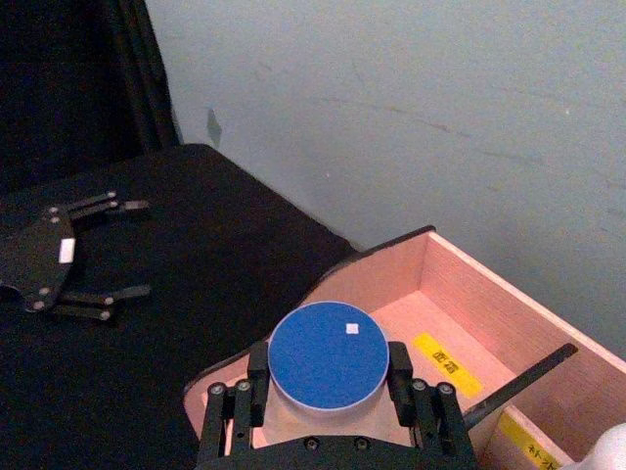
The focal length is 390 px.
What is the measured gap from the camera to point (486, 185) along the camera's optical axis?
0.972 feet

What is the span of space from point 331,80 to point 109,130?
0.612 meters

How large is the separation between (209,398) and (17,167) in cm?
82.7

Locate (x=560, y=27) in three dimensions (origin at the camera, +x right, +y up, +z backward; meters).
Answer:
(0.142, 0.118, -0.216)

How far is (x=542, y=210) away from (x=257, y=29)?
383 mm

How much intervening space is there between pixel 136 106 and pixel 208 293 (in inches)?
22.42

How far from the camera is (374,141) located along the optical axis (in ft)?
1.248

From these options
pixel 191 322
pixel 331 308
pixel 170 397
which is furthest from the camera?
pixel 191 322

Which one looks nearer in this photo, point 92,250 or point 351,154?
point 351,154

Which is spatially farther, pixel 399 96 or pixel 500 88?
pixel 399 96

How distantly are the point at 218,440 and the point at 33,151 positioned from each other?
84.0cm

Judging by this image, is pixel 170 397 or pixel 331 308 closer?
pixel 331 308

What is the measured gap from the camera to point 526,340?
216mm

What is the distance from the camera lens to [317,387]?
140 mm

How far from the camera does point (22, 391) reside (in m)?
0.337

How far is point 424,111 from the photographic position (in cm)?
31.6

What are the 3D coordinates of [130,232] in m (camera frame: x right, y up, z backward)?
(-0.249, 0.004, -0.531)

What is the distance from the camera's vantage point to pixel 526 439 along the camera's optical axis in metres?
0.166

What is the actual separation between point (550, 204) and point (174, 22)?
0.670 meters

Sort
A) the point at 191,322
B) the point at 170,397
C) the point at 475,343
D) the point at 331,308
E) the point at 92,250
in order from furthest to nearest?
the point at 92,250
the point at 191,322
the point at 170,397
the point at 475,343
the point at 331,308

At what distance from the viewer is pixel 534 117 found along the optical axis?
24.7cm

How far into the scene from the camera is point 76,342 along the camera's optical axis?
37.8cm

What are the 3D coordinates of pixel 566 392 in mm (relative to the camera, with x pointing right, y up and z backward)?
(136, -84, -203)
